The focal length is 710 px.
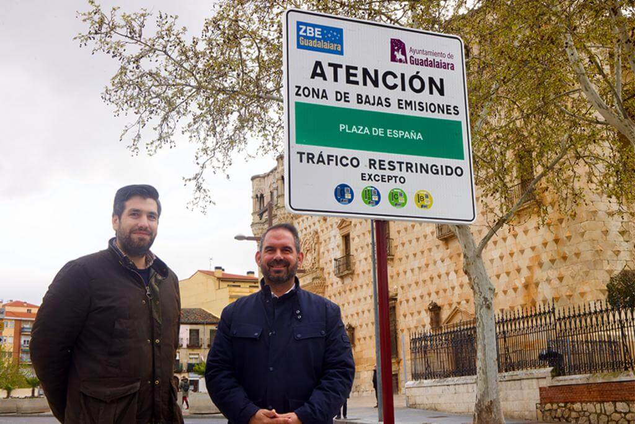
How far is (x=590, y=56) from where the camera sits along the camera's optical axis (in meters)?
11.6

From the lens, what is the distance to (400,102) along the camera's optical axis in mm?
3260

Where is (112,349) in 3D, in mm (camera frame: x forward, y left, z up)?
(3473, 1000, -669)

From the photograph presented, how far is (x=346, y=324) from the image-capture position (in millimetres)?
32156

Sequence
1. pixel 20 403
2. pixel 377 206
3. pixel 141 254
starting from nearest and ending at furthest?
pixel 377 206 < pixel 141 254 < pixel 20 403

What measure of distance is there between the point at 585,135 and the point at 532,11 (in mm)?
4491

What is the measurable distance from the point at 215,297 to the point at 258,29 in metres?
59.3

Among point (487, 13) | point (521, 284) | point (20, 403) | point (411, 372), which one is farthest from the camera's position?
point (20, 403)

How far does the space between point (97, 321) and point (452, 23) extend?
12.1m

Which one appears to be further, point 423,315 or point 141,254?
point 423,315

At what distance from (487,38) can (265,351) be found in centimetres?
1130

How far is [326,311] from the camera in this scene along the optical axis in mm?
3691

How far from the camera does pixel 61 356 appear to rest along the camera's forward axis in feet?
11.4

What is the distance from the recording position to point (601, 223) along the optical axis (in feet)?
62.9

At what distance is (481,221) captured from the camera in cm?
2358

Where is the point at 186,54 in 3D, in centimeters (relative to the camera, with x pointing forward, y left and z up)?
(1583, 292, 349)

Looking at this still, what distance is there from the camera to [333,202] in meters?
3.02

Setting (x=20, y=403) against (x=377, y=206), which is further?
(x=20, y=403)

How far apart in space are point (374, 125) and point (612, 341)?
12253 millimetres

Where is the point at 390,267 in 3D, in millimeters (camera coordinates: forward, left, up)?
(28703, -2964, -2251)

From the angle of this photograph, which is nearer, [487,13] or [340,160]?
[340,160]

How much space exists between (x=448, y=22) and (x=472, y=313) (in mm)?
11996

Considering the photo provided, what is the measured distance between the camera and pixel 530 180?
2033cm
